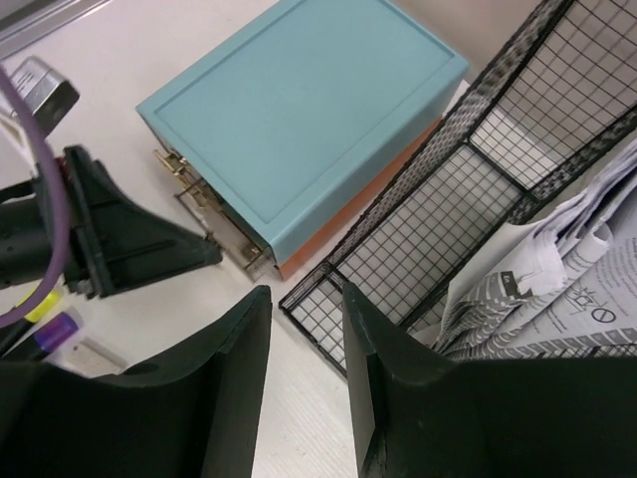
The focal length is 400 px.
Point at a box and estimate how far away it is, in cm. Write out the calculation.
Pixel: (308, 110)
Opposite edges: (246, 26), (379, 171)
Size in pixels = √((379 - 246)² + (171 - 26)²) = 197 px
Real size ≈ 16.8 cm
Distance from the camera = focal length × real size / size in pixels = 400 × 16.8 / 197 = 34.1 cm
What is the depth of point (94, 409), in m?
0.040
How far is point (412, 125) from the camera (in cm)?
32.7
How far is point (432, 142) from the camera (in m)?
0.311
